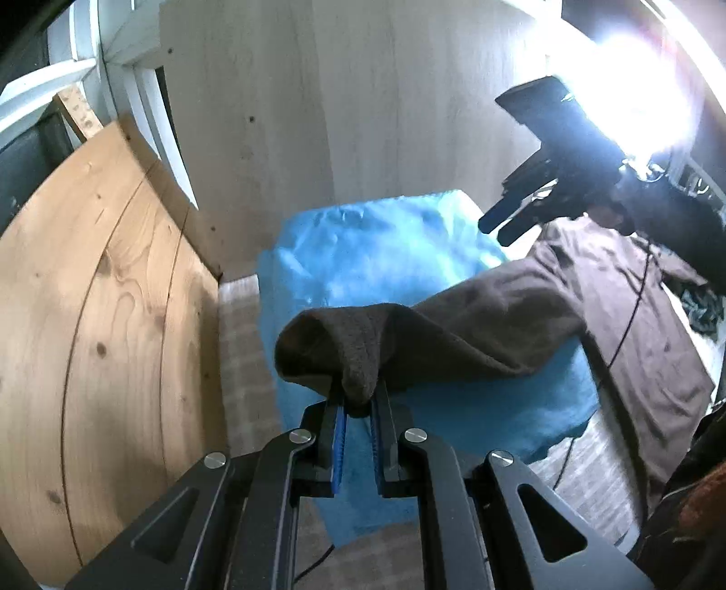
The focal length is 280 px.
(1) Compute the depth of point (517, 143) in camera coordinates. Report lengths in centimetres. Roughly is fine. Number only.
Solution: 35
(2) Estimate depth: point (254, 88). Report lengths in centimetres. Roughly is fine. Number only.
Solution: 21
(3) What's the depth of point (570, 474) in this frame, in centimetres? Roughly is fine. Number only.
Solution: 20
